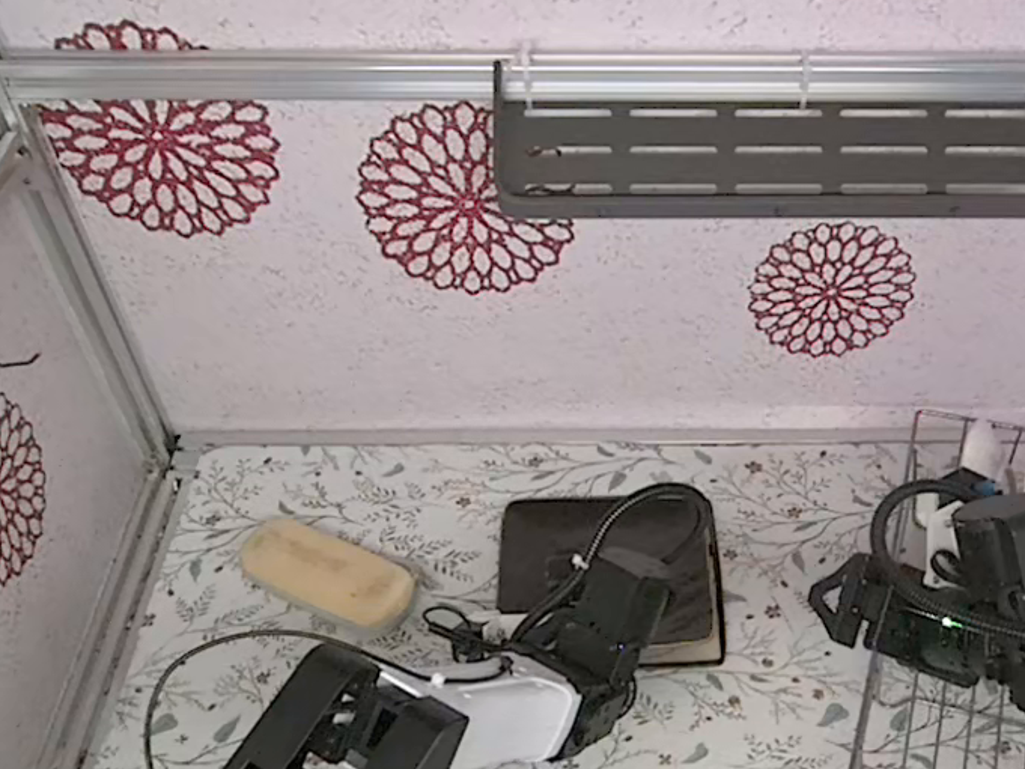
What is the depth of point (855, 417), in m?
1.275
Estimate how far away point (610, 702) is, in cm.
78.5
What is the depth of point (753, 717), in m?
1.025
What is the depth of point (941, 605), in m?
0.760
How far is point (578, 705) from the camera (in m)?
0.743
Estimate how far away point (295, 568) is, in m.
1.076
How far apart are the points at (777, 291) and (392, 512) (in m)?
0.461
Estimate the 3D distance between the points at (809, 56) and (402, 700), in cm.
66.0
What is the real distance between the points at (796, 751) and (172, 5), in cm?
81.3
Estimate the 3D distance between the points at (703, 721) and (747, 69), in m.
0.563
